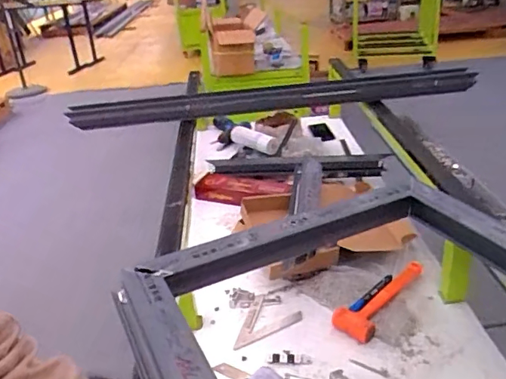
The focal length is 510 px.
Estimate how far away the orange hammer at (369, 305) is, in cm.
107.6
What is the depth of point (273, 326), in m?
1.04
